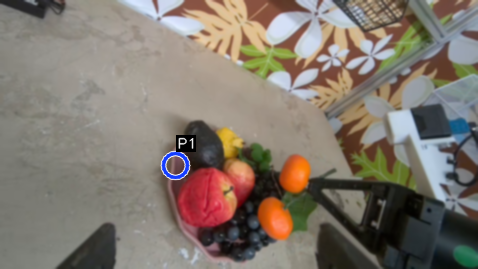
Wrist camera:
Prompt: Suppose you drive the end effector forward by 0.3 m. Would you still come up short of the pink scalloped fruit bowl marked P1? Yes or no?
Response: no

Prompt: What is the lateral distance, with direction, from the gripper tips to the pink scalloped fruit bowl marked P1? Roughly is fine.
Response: 0.06 m to the left

